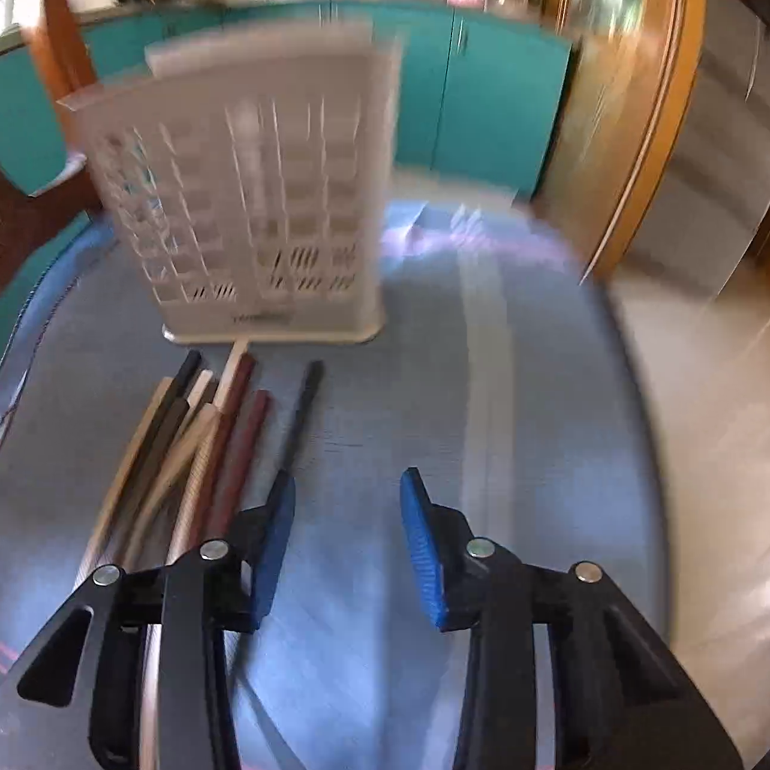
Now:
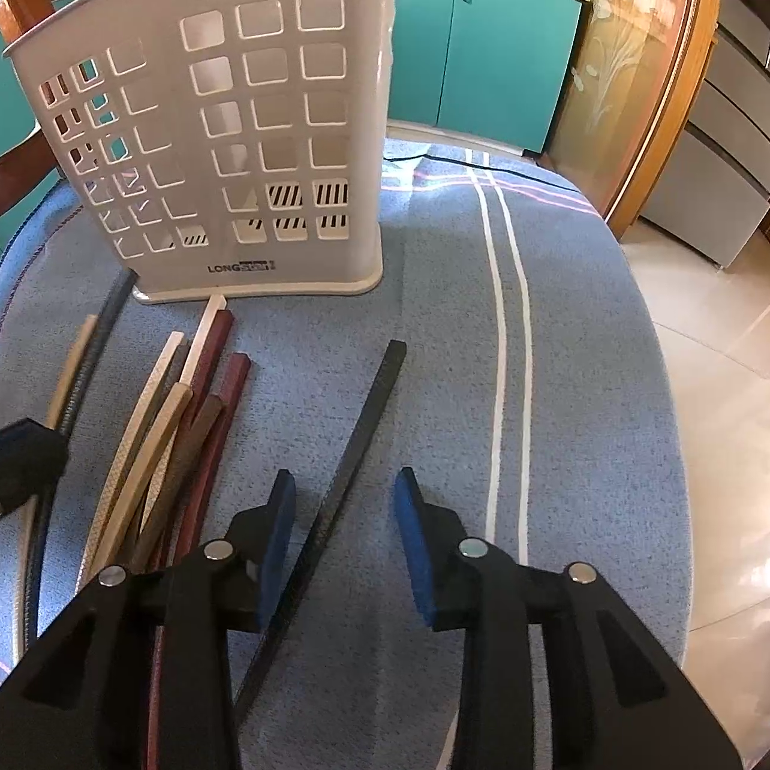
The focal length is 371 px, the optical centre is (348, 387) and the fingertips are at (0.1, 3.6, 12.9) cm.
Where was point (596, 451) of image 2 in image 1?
[572, 471]
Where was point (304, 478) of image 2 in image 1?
[315, 495]
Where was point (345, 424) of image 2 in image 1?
[350, 449]
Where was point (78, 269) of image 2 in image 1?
[108, 305]
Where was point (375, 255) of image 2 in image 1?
[376, 310]
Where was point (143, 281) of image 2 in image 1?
[174, 324]
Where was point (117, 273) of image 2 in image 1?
[145, 312]
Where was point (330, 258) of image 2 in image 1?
[339, 312]
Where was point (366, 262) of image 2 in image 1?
[369, 316]
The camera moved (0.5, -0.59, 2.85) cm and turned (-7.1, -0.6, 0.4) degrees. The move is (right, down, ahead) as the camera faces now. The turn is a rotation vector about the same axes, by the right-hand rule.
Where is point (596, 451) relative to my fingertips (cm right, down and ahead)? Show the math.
Match in image 1: (572, 471)
Lens distortion: too large to triangulate
Estimated depth ~ 12.0 cm
Right of the camera ~ 9.7 cm
Down from the camera ~ 2.5 cm
From the fingertips = (right, down, depth) - fingertips = (9.7, 2.5, 12.0) - (0.1, 3.6, 12.9) = (9.6, -1.1, -0.9) cm
Between the fingers? no
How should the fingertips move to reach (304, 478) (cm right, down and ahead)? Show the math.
Match in image 1: (315, 495)
Lens distortion: small
With the camera's turn undone = (315, 495) rotated by (7.1, 0.6, -0.4) degrees = (320, 447)
Disparity in y = 447 - 478 = -31 px
Pixels from centre = 447 - 387 = 60 px
Depth = (focal length * move down - pixels from centre * move ahead) / disparity = (371 * (-0.59) - 60 * 2.85) / (-31) = (-218.89 - 171) / (-31) = -389.89 / (-31) = 12.6 cm
Right of the camera = (x - centre x) * depth / focal length = (304 - 348) * 12.6 / 371 = -1.5 cm
Down from the camera = (y - centre y) * depth / focal length = (478 - 387) * 12.6 / 371 = 3.1 cm
From the fingertips = (right, down, depth) - fingertips = (-1.5, 3.1, 12.6) - (0.1, 3.6, 12.9) = (-1.6, -0.5, -0.3) cm
Between the fingers? yes
